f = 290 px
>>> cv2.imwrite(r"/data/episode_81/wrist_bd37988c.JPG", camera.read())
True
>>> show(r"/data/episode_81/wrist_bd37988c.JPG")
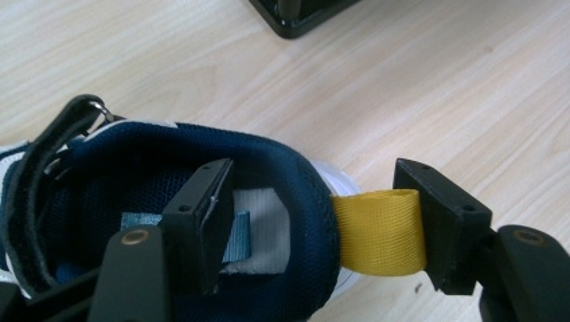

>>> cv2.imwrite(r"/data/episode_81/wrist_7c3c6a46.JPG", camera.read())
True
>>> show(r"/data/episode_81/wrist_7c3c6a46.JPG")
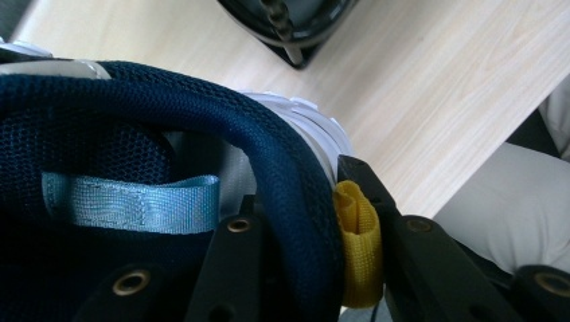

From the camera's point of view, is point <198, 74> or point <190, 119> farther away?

Point <198, 74>

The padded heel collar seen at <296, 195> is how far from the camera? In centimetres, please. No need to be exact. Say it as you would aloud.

Seven centimetres

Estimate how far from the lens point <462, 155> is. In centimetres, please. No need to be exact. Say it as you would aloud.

Thirty-five centimetres

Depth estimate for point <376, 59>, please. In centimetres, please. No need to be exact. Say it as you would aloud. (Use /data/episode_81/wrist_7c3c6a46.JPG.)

Thirty-five centimetres

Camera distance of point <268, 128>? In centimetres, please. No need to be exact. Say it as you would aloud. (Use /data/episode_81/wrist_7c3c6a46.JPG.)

Eight centimetres

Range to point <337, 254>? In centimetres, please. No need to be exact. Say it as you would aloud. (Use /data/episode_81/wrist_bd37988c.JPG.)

Ten centimetres

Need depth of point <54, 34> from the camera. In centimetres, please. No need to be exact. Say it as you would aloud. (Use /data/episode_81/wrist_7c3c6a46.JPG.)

Forty centimetres

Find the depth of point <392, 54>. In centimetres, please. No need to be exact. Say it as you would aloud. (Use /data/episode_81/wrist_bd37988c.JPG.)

Twenty-one centimetres

